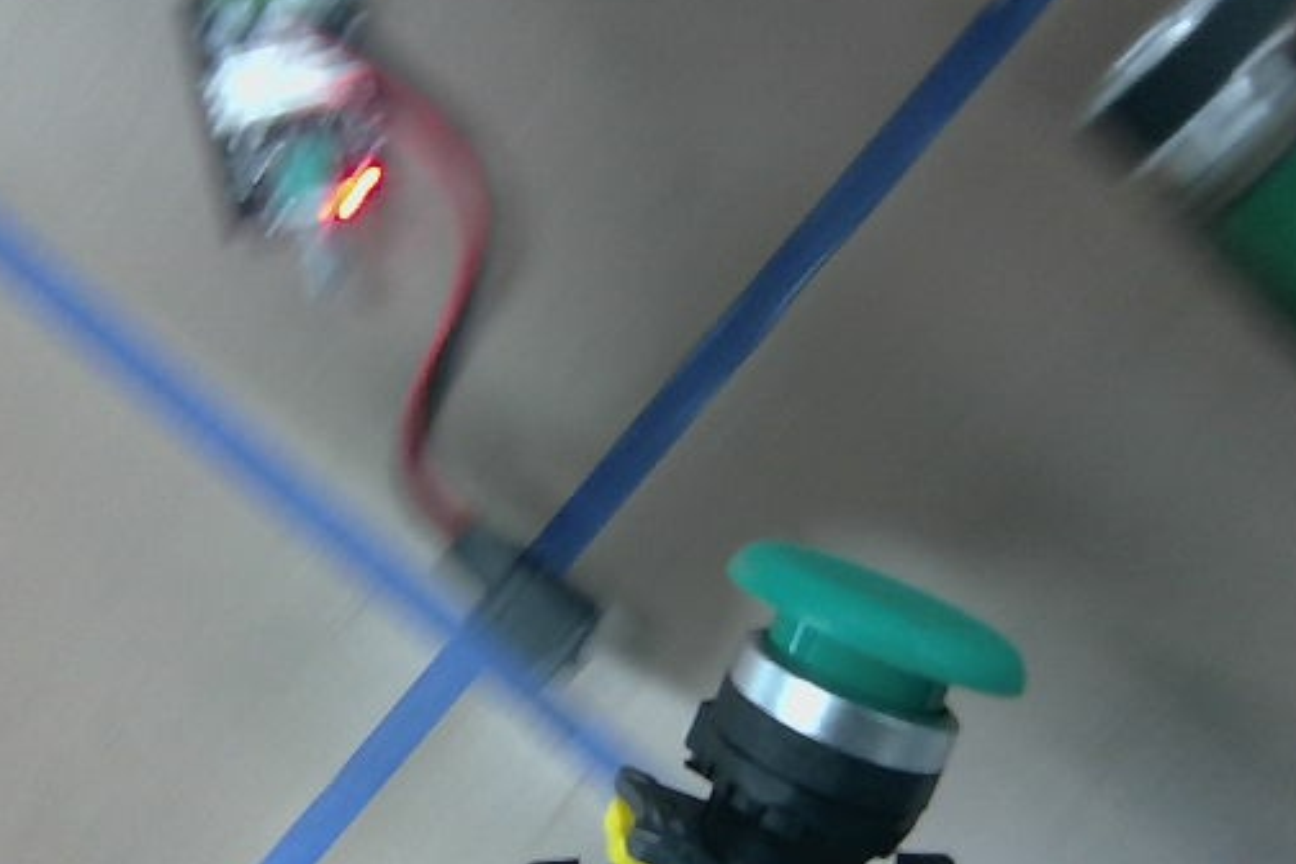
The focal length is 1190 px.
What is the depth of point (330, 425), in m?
0.27
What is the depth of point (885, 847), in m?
0.15
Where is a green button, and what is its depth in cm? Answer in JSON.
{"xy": [855, 631], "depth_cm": 15.1}
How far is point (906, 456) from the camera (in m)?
0.27
